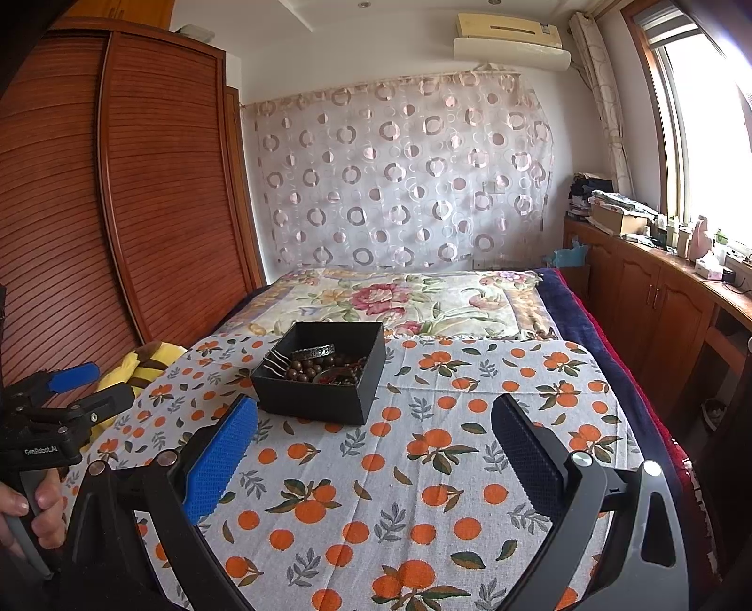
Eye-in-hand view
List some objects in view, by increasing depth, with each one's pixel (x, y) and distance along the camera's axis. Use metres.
1. floral blanket: [419, 505]; 0.198 m
2. black box: [348, 405]; 0.275 m
3. silver bracelet: [310, 353]; 0.333 m
4. floral blanket: [497, 305]; 1.075 m
5. blue plastic bag: [575, 256]; 1.495 m
6. cardboard box: [576, 278]; 1.512 m
7. white patterned curtain: [414, 172]; 1.877 m

